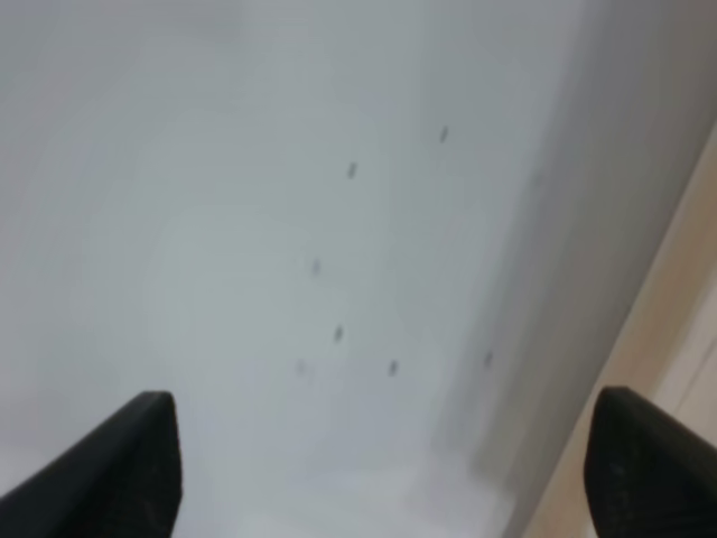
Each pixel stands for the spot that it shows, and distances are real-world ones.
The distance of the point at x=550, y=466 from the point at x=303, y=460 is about 0.090 metres.
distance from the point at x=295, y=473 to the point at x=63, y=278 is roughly 0.107 metres
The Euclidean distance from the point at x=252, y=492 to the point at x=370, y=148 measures 0.137 metres.
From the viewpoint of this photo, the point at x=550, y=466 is 0.247 metres away.
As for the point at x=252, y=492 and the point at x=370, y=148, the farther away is the point at x=252, y=492.
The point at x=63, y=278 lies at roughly 0.227 metres from the camera.
